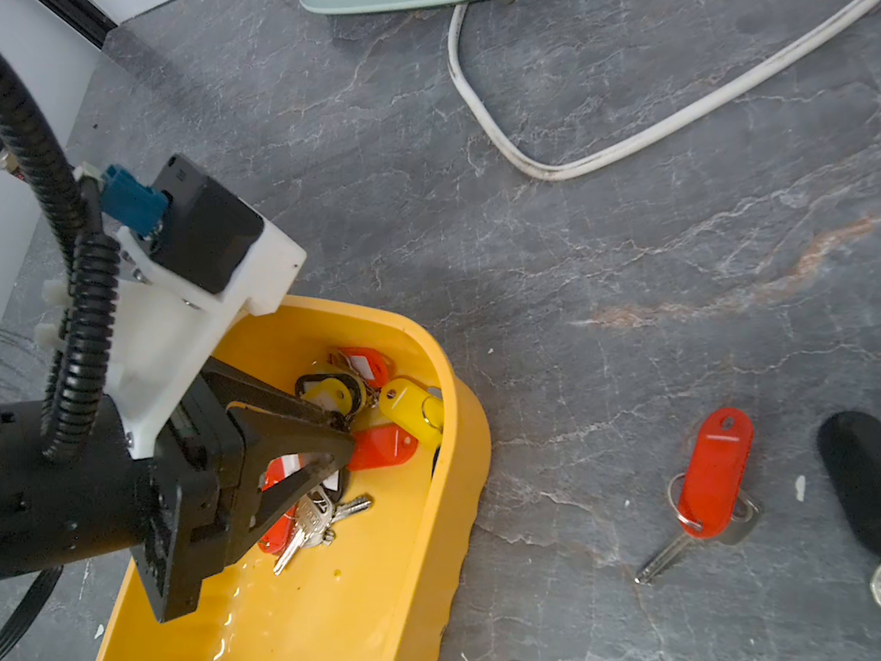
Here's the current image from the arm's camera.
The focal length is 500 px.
1. Would the claim 'the red tag located at (727, 437) sits to the left of the round-headed black-tagged key located at (861, 459) from the camera's view' be accurate?
yes
2. Which direction of camera yaw, right or left, would take the round-headed black-tagged key located at (861, 459) farther from the middle of the image?
left
